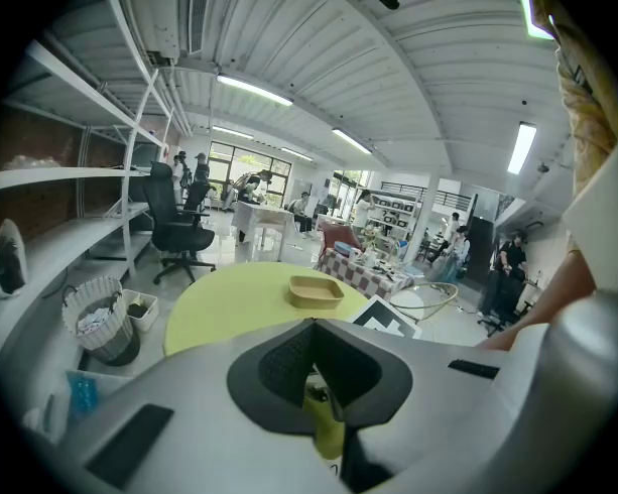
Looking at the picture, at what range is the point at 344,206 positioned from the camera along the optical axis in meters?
5.087

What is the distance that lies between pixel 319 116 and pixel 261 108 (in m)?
1.509

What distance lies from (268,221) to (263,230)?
0.799 meters

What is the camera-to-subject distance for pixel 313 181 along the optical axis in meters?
5.410

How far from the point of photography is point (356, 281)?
1.064 meters

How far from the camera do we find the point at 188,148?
12.664 feet

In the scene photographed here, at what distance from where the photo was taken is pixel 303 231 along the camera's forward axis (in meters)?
4.508

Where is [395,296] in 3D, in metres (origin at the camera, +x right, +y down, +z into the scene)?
(0.728, 0.423, 1.140)

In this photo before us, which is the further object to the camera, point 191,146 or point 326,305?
point 191,146

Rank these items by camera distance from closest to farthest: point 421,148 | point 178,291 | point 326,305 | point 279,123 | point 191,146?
1. point 326,305
2. point 178,291
3. point 421,148
4. point 279,123
5. point 191,146

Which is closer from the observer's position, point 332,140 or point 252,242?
point 252,242

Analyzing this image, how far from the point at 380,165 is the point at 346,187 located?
52.47 inches

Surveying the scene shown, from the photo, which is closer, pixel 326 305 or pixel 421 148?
pixel 326 305

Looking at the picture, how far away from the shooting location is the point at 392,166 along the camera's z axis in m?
3.990

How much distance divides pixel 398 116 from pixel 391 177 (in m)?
3.284

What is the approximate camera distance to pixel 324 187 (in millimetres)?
5378

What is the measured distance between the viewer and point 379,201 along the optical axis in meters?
4.132

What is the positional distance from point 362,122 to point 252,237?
320.4 centimetres

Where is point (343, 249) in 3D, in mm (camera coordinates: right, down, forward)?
(287, 21, 1250)

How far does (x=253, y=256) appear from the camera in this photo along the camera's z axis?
238.6 centimetres

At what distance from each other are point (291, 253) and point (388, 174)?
15.393ft

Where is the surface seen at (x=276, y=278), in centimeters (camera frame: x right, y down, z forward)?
(-11.5, 11.4, 53.1)

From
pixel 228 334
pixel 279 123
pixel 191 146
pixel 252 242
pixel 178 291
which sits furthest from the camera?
pixel 191 146
